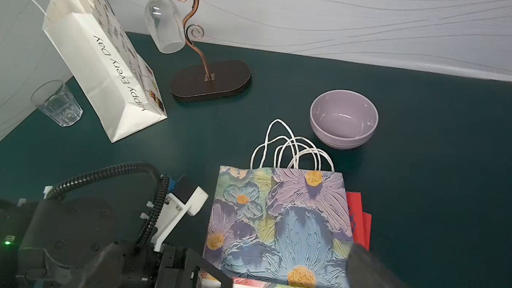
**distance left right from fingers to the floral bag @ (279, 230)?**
70mm to the right

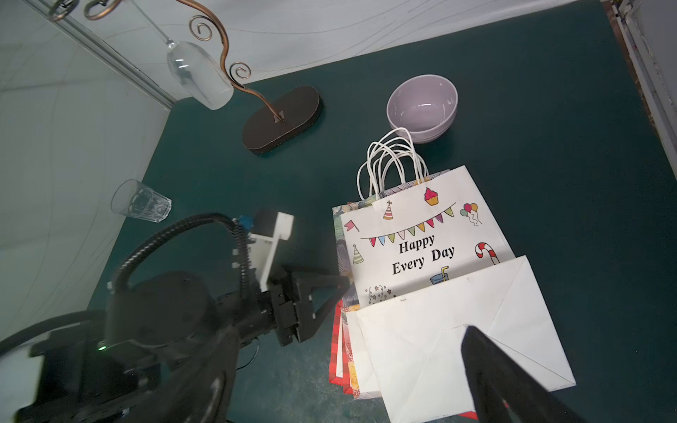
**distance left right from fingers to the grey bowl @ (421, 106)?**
135mm to the right

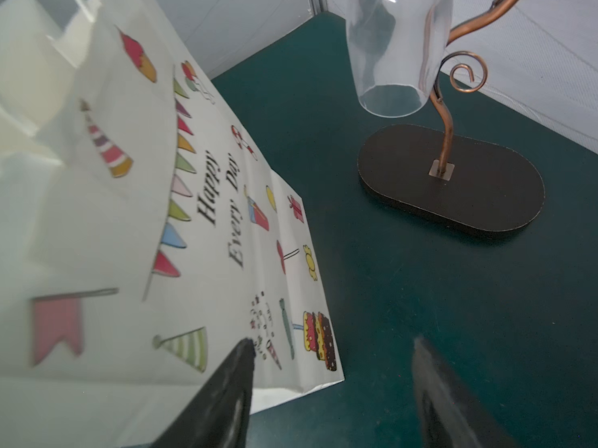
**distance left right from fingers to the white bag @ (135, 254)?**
76mm to the left

